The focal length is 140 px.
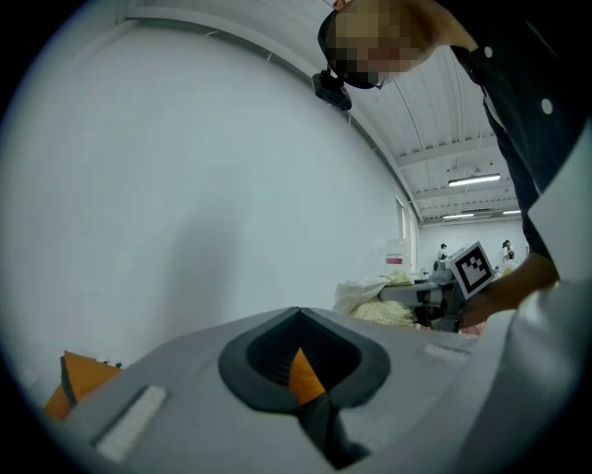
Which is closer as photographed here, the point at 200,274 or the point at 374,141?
the point at 200,274

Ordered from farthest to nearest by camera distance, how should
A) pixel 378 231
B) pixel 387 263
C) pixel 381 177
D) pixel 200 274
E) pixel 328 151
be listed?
pixel 381 177 → pixel 378 231 → pixel 387 263 → pixel 328 151 → pixel 200 274

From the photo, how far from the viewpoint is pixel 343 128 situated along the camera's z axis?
1.188 meters

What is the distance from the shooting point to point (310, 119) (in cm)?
87.9

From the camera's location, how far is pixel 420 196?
9.227ft

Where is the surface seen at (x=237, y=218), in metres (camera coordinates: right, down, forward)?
(-0.247, -0.083, 0.549)

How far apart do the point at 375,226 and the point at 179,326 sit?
66.28 inches

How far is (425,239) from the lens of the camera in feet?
12.699

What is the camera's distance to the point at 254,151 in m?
0.604

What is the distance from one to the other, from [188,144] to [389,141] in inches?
94.78

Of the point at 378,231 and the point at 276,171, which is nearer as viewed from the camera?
the point at 276,171

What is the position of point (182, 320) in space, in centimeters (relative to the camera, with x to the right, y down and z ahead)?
(-42.1, 30.5, 38.3)

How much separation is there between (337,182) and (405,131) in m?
1.636

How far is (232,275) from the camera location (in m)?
0.521

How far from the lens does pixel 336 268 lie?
916 millimetres

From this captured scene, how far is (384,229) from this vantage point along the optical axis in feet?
5.149

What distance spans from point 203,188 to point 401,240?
1.598 metres
